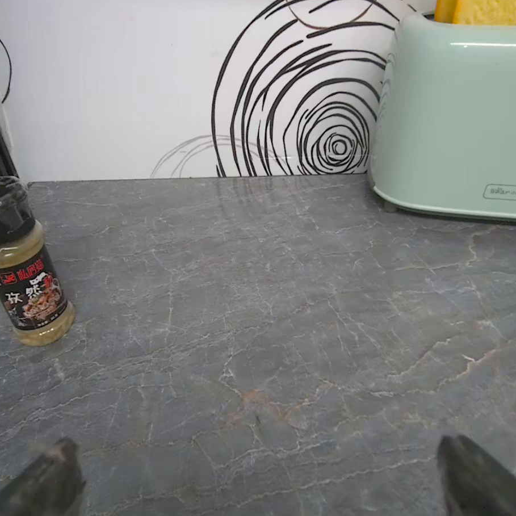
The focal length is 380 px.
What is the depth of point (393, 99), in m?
0.361
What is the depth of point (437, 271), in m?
0.328
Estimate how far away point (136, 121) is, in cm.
47.7
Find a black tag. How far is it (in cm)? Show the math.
Position in the image: (27, 282)
Edges: (17, 264), (42, 326)
Apparent span = sqrt((42 - 17)^2 + (326 - 264)^2) = 67 px
True span ≈ 4.6 cm
Depth = focal length * true span / apparent span = 380 * 4.6 / 67 = 26.1 cm
